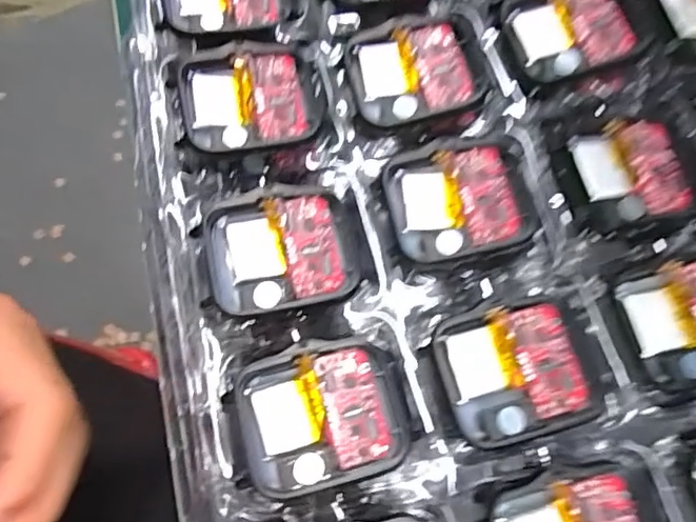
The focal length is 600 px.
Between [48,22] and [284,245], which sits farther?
[48,22]

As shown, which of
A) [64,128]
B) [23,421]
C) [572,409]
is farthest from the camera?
[64,128]

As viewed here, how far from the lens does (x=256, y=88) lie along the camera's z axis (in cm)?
19.7

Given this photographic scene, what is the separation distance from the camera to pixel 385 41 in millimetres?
206

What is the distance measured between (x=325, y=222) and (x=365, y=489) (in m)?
0.076

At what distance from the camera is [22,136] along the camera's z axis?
1.050 m

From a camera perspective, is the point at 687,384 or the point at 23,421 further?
the point at 23,421

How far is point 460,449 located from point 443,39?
0.133 metres

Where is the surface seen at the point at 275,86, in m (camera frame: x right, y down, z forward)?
(-0.024, -0.057, 0.198)

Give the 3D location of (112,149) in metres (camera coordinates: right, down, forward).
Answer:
(-0.413, -0.194, 1.055)

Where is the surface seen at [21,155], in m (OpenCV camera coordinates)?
(-0.565, -0.183, 1.043)

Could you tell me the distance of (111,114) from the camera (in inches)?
42.00

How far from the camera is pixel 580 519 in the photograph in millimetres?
154

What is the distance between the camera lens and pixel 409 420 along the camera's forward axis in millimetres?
164

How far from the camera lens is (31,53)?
1.110 m

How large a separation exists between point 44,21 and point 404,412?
1.222 metres

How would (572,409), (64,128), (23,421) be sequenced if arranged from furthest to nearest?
(64,128) > (23,421) > (572,409)

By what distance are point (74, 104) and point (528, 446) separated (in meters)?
1.103

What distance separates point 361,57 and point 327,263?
0.249ft

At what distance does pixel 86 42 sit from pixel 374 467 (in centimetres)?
116.5

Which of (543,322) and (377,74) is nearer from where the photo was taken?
(543,322)

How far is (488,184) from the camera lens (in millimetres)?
189

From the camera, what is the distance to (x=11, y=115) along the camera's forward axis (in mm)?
1055
